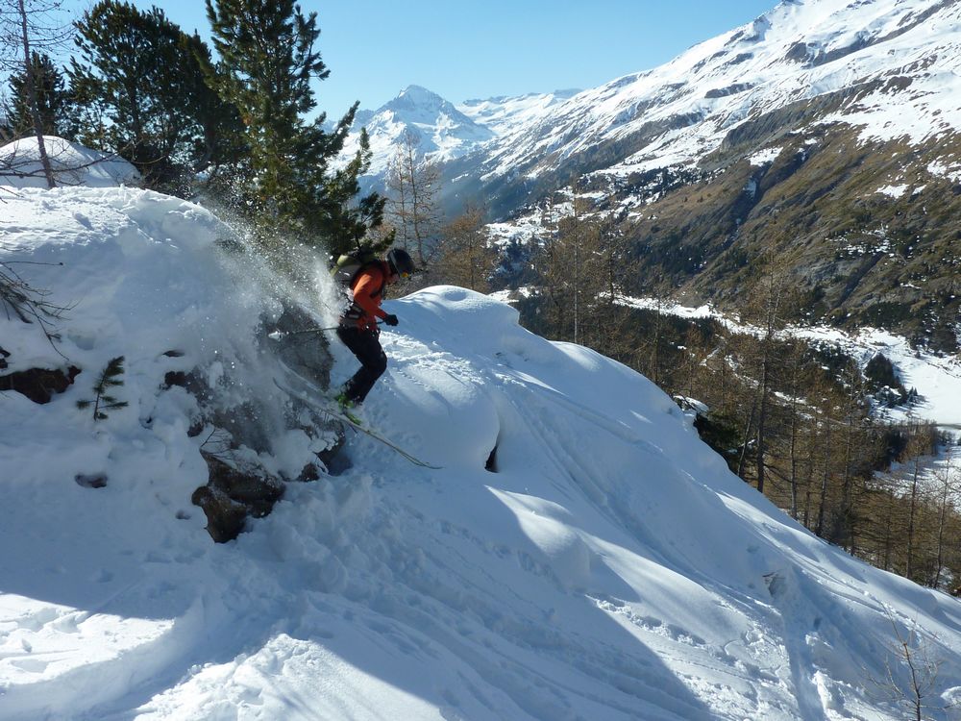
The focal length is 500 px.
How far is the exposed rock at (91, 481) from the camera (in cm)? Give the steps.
Opposite edges: (75, 480), (107, 479)
Actual size ≈ 34.6 cm
Size in the image = √((107 − 75)² + (480 − 479)²) = 32 px
Distance from the camera = focal length × actual size / size in the image = 500 × 34.6 / 32 = 540.6 cm
